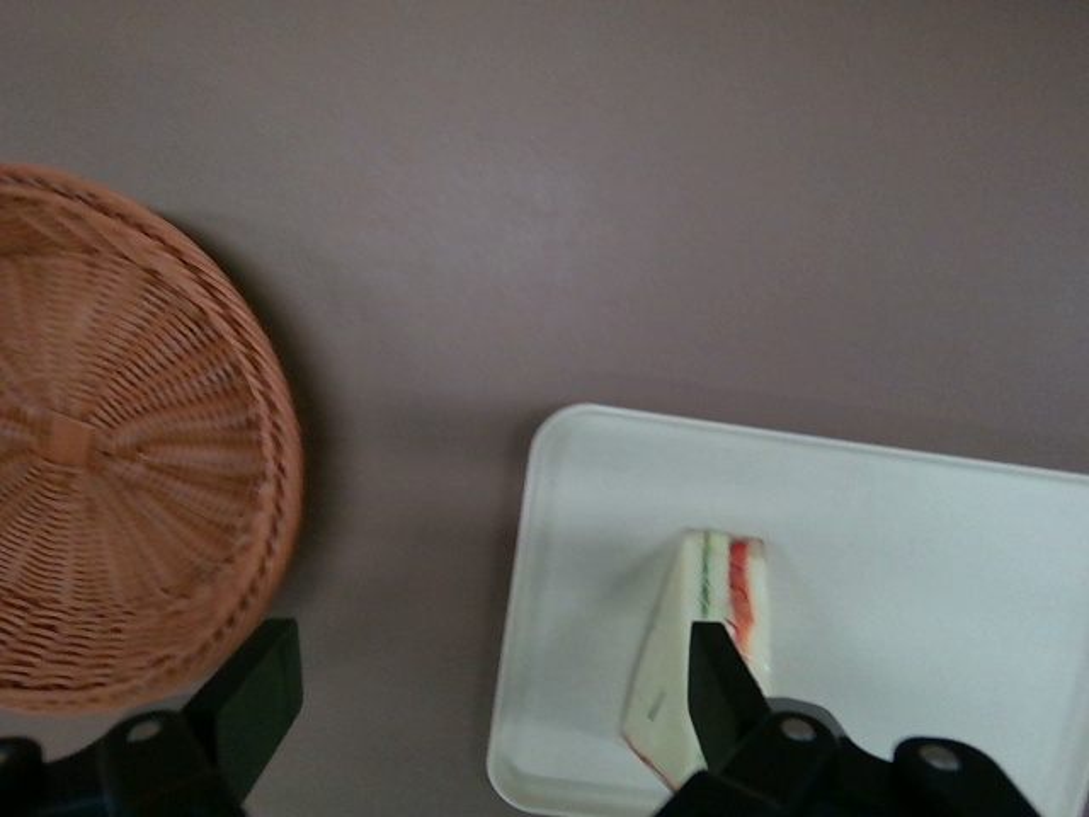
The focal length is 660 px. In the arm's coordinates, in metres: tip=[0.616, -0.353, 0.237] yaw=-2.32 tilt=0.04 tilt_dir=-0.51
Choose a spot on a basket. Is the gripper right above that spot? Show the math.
Basket: at (121, 477)
Spot straight below the gripper: (530, 459)
Error right in the picture ≈ -0.241 m
Error up in the picture ≈ -0.008 m
Picture right, in the arm's axes = (cos(yaw), sin(yaw)) = (cos(-2.32), sin(-2.32)) = (-0.681, -0.732)
Picture up, in the arm's axes = (-sin(yaw), cos(yaw)) = (0.732, -0.681)
Move = error right × picture right + error up × picture up = -0.241 × (-0.681, -0.732) + (-0.008) × (0.732, -0.681) = (0.158, 0.182) m
New position = tip + move = (0.616, -0.353) + (0.158, 0.182) = (0.774, -0.171) m
Length of the move = √(0.158² + 0.182²) = 0.241 m
Lined up (within 0.02 m)? 0.241 ≥ 0.02, so no
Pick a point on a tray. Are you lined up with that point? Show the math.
Tray: at (919, 511)
Spot straight below the gripper: (530, 459)
Error right in the picture ≈ 0.234 m
Error up in the picture ≈ -0.036 m
Picture right, in the arm's axes = (cos(yaw), sin(yaw)) = (cos(-2.32), sin(-2.32)) = (-0.681, -0.732)
Picture up, in the arm's axes = (-sin(yaw), cos(yaw)) = (0.732, -0.681)
Move = error right × picture right + error up × picture up = 0.234 × (-0.681, -0.732) + (-0.036) × (0.732, -0.681) = (-0.186, -0.147) m
New position = tip + move = (0.616, -0.353) + (-0.186, -0.147) = (0.430, -0.500) m
Length of the move = √((-0.186)² + (-0.147)²) = 0.237 m
Lined up (within 0.02 m)? 0.237 ≥ 0.02, so no
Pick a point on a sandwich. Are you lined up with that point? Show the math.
Sandwich: at (695, 593)
Spot straight below the gripper: (530, 459)
Error right in the picture ≈ 0.097 m
Error up in the picture ≈ -0.082 m
Picture right, in the arm's axes = (cos(yaw), sin(yaw)) = (cos(-2.32), sin(-2.32)) = (-0.681, -0.732)
Picture up, in the arm's axes = (-sin(yaw), cos(yaw)) = (0.732, -0.681)
Move = error right × picture right + error up × picture up = 0.097 × (-0.681, -0.732) + (-0.082) × (0.732, -0.681) = (-0.126, -0.015) m
New position = tip + move = (0.616, -0.353) + (-0.126, -0.015) = (0.490, -0.368) m
Length of the move = √((-0.126)² + (-0.015)²) = 0.127 m
Lined up (within 0.02 m)? 0.127 ≥ 0.02, so no
